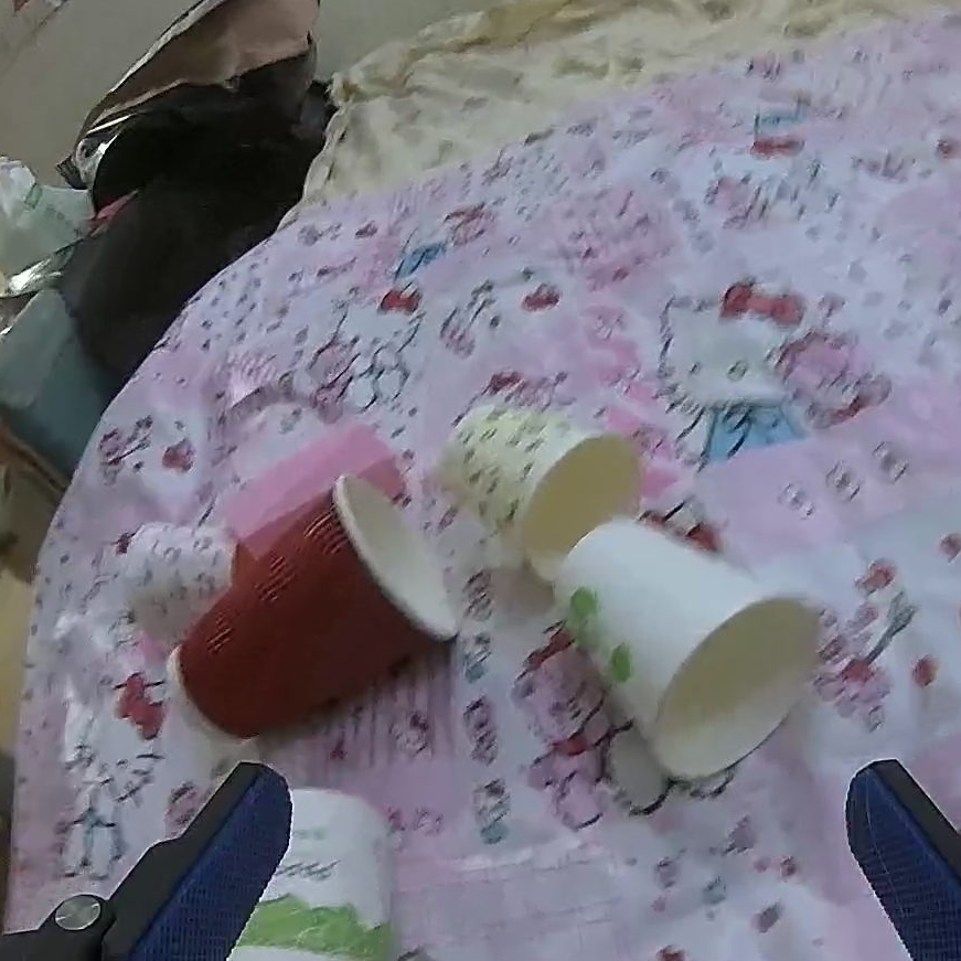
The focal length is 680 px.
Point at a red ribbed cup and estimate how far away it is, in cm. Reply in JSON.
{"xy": [303, 630], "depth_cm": 26.2}
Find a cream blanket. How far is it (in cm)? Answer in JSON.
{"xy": [518, 72], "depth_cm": 86.7}
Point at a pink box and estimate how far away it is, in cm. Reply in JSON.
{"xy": [297, 481], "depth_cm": 34.0}
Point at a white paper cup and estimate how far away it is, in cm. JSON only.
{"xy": [707, 660], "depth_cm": 19.7}
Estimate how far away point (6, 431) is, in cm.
43.5
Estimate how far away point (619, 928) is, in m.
0.211
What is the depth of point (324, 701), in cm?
31.6
